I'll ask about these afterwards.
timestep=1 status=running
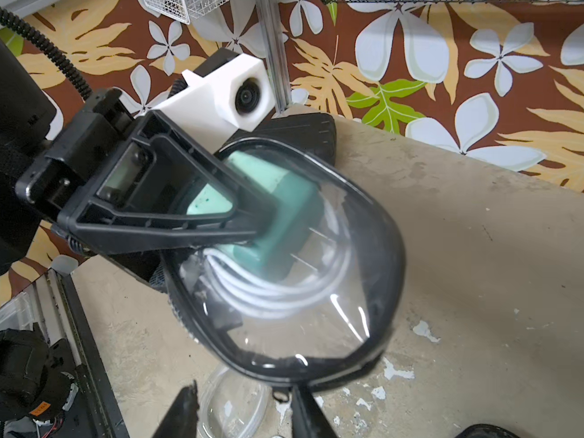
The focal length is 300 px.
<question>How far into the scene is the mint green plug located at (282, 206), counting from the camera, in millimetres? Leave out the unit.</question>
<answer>117</answer>
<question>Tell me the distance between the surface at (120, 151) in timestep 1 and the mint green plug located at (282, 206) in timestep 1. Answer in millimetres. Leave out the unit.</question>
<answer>77</answer>
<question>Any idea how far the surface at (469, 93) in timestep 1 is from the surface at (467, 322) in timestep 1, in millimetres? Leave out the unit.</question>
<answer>360</answer>
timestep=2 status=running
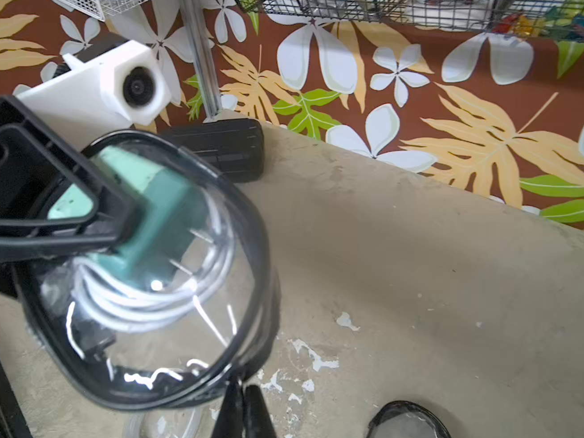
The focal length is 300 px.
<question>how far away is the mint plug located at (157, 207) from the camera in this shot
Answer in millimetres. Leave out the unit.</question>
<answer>97</answer>
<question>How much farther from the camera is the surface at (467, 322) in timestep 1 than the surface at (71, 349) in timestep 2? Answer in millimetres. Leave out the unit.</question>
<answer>337</answer>
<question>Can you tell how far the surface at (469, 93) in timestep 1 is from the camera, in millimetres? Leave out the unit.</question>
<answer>574</answer>
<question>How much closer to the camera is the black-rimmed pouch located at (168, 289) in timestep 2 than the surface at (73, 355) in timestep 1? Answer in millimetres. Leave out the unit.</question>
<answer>362</answer>
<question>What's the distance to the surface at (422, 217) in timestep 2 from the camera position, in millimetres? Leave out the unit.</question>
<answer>554</answer>
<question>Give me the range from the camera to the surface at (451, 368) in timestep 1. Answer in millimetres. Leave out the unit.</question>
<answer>390</answer>
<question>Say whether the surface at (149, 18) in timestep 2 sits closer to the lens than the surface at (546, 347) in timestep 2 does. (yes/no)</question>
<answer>no</answer>
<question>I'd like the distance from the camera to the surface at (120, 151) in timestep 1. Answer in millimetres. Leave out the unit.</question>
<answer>125</answer>
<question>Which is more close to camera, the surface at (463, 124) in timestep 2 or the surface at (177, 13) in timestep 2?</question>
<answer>surface at (463, 124) in timestep 2</answer>
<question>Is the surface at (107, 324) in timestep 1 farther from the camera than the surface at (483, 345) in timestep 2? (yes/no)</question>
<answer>yes</answer>
